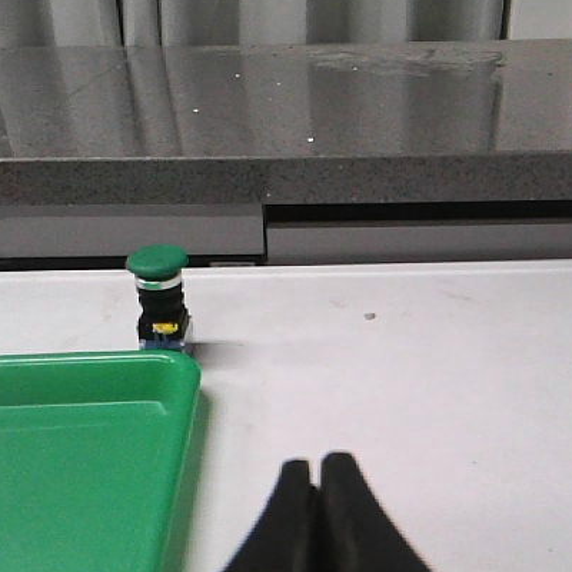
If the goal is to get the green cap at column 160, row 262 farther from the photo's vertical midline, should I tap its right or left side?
right

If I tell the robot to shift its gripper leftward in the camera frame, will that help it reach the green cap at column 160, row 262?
yes

